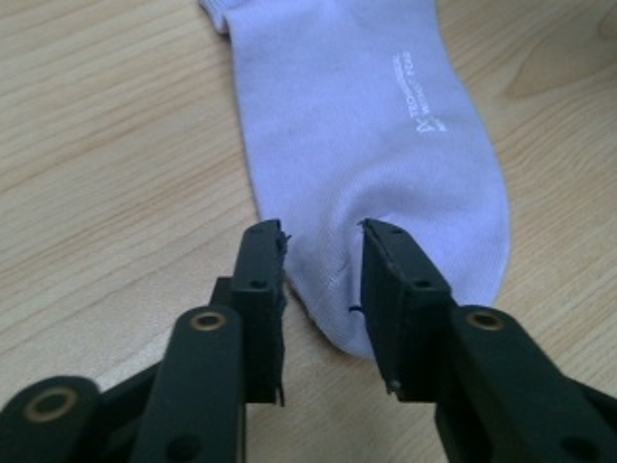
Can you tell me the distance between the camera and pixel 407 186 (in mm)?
114

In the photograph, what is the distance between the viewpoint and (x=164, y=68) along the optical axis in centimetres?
15.1

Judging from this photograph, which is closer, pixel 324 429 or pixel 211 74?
pixel 324 429

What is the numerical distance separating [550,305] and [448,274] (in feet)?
0.145

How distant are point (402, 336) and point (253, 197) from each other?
0.072 meters

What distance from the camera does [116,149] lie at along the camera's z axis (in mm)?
136

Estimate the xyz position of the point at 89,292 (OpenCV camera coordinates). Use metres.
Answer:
(-0.063, 0.018, 0.116)

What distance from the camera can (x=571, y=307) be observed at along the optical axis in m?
0.130

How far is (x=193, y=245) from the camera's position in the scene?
0.412 feet

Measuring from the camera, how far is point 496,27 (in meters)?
0.176

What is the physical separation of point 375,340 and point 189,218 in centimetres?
7.0

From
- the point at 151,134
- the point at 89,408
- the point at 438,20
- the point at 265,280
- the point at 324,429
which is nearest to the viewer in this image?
the point at 89,408

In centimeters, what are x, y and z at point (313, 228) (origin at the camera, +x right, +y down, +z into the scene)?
(0.1, -0.1, 10.8)

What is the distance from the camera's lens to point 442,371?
74mm

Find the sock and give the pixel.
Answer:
(363,124)

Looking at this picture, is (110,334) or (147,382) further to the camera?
(110,334)

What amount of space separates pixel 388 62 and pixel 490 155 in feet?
0.162

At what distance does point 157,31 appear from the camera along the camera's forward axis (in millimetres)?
158
